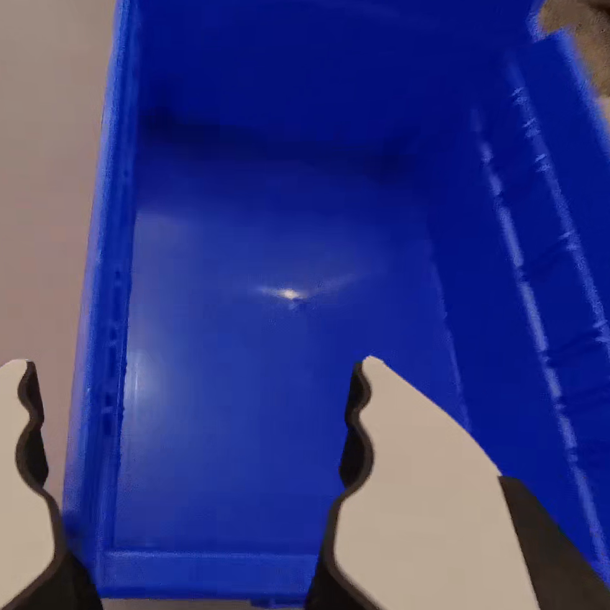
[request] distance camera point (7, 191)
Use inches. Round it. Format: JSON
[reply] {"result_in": 10}
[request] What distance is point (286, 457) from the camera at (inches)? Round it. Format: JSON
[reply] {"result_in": 9}
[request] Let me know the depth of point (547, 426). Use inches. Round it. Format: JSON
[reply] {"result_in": 10}
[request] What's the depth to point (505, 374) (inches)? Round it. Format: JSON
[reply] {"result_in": 11}
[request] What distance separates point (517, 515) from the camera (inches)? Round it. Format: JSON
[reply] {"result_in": 3}
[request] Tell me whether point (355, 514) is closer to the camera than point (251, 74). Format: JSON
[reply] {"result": true}
